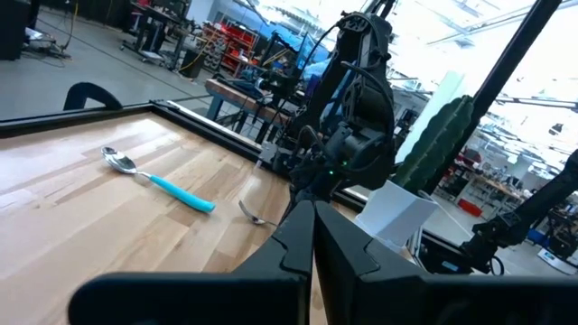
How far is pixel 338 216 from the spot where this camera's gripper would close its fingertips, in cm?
2.1

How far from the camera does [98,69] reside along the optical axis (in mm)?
3550

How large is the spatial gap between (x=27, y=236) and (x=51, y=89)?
3031 millimetres

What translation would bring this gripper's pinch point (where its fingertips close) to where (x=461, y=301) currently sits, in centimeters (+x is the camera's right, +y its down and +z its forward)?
(1.1, -0.2, -7.4)

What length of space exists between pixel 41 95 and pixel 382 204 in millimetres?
2948

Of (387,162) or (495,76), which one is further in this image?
(495,76)

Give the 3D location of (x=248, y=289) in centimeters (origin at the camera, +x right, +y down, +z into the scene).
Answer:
(-0.5, 1.5, 3.4)

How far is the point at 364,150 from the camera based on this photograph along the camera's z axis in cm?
38.3

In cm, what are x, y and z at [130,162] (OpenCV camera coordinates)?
(-25.0, -0.5, 45.3)

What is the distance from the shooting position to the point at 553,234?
3.997 meters

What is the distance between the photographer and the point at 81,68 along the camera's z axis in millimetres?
3323

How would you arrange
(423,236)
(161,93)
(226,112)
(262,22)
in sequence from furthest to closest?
(262,22)
(161,93)
(226,112)
(423,236)

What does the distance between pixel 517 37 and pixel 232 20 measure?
441.0 cm

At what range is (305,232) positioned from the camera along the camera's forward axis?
7.7 centimetres

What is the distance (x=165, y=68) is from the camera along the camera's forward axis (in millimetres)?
5038

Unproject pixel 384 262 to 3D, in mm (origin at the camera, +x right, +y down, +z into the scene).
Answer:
(20, 21, 62)

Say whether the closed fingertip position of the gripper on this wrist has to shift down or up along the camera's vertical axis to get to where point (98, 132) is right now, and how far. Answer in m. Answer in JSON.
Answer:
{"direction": "up", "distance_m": 0.076}

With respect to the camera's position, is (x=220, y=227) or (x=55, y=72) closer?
(x=220, y=227)

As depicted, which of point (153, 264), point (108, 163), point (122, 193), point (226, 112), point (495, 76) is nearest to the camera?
point (153, 264)

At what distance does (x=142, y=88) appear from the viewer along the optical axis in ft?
11.729

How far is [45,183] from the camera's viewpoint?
0.335 meters

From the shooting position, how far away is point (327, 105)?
700mm

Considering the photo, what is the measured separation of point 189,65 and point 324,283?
4903 millimetres

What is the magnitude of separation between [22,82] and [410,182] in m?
3.213

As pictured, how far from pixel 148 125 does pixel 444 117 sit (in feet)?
2.069

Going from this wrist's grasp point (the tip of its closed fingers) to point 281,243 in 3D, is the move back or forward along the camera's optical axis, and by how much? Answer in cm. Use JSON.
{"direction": "back", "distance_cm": 3.9}

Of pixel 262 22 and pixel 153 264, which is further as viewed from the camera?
pixel 262 22
